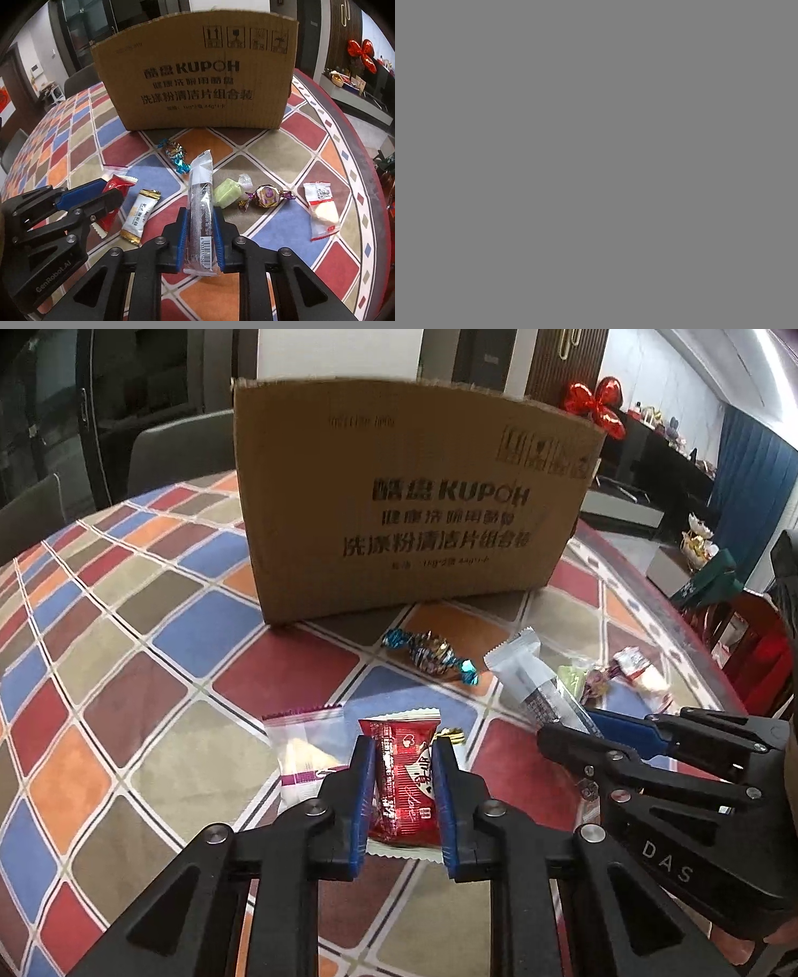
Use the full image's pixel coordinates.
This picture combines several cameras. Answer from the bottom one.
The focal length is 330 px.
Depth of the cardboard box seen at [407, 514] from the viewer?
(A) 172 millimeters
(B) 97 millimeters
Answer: A
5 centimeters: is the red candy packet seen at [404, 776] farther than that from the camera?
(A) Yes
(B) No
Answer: A
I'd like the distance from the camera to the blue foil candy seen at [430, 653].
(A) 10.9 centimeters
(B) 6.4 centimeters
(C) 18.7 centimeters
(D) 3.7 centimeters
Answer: C
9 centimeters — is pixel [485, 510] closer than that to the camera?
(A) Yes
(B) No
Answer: B
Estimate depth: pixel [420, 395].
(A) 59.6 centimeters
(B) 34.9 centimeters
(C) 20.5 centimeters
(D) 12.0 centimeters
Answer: D
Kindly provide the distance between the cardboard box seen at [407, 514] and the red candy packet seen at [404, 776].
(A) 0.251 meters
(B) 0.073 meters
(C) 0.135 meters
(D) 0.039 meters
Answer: C
